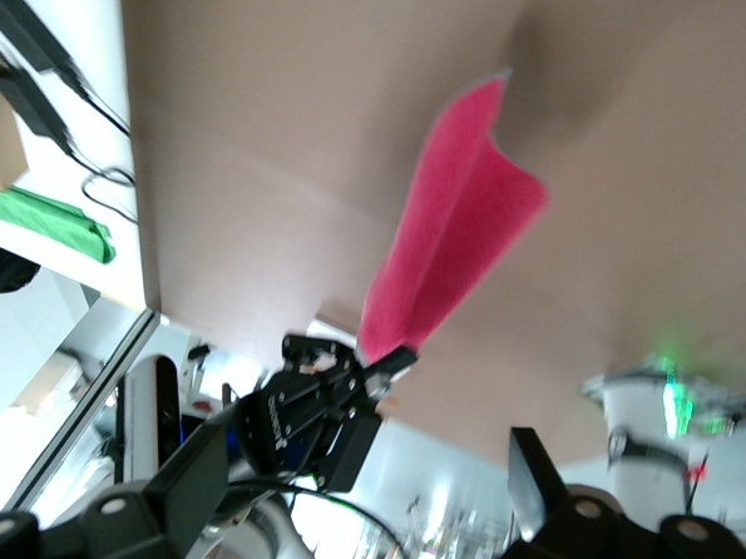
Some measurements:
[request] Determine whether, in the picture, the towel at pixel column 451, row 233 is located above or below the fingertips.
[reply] In the picture, the towel at pixel column 451, row 233 is above the fingertips.
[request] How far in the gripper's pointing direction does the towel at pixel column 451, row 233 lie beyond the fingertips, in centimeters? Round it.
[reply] It's 31 cm.
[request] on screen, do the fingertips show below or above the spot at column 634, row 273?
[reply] In the image, the fingertips are below the spot at column 634, row 273.
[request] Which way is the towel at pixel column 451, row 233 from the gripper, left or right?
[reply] right
